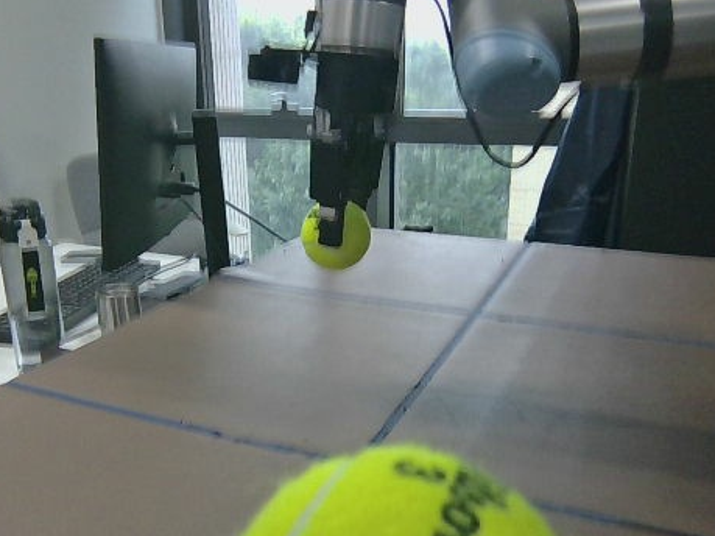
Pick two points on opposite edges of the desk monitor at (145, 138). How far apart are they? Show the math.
Actual size ≈ 30.9 cm
Edges: (145, 42), (145, 250)
Size in pixels = 250 − 42 = 208 px
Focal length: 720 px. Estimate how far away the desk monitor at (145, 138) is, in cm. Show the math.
Distance from the camera = focal length × actual size / size in pixels = 720 × 30.9 / 208 = 107.0 cm
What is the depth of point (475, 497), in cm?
14.5
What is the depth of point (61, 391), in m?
0.737
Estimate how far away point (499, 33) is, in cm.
55.5
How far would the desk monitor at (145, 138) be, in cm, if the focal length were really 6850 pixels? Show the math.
Distance from the camera = focal length × actual size / size in pixels = 6850 × 30.9 / 208 = 1017.6 cm
